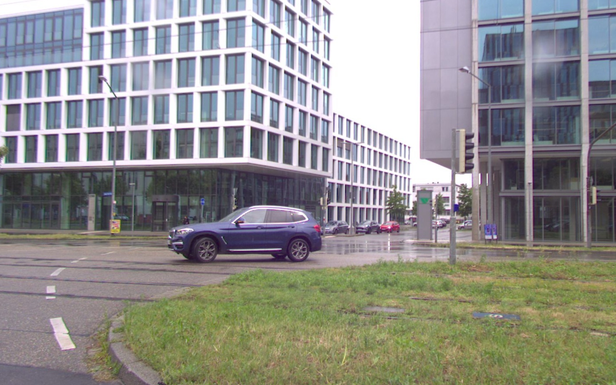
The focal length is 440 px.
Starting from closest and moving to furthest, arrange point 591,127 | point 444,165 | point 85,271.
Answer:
point 85,271 < point 591,127 < point 444,165

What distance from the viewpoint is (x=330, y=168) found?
5475 centimetres

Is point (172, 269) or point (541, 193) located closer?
point (172, 269)

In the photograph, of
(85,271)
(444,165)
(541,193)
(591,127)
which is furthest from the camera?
(444,165)

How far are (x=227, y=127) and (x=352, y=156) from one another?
3184 cm

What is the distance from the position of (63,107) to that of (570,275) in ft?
168

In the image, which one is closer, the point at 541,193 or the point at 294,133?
the point at 541,193

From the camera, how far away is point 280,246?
1328 cm

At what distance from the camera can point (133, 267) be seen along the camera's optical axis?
11.8 meters

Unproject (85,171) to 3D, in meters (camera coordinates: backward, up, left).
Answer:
(-50.14, 2.19, 24.25)

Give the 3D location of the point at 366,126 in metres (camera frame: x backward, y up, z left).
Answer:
(-75.17, 11.07, -10.30)

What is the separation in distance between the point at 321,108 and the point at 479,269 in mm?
43740

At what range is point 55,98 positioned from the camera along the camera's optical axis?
48787mm

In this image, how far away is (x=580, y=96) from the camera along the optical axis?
32549mm

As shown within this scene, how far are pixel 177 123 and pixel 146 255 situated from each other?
98.4 feet

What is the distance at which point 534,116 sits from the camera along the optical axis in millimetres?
33217

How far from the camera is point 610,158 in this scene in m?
33.8

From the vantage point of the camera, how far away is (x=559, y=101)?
108 feet

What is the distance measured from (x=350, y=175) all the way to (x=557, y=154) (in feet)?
129

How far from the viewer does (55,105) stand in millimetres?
49300

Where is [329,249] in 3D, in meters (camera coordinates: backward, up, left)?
(-14.04, -1.78, -0.71)

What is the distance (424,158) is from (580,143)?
1213 cm
